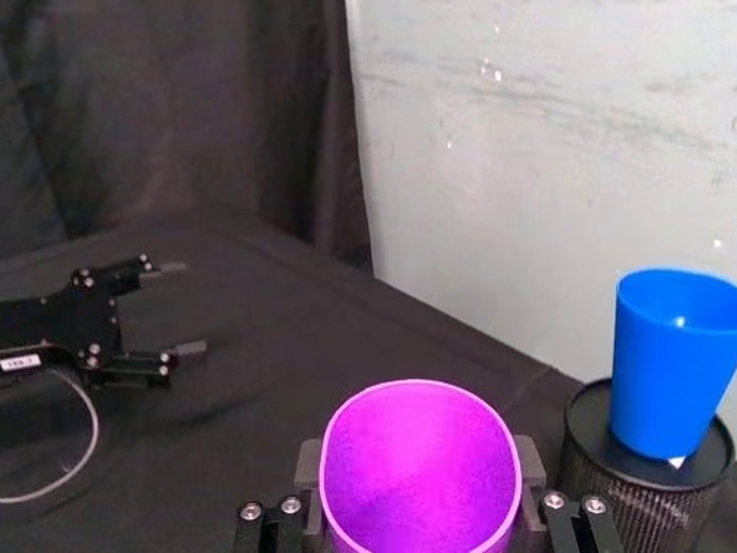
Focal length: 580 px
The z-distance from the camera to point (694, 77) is 23.1 inches.
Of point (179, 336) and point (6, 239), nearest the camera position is point (179, 336).
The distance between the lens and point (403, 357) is 21.0 inches.
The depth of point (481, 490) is 6.4 inches.
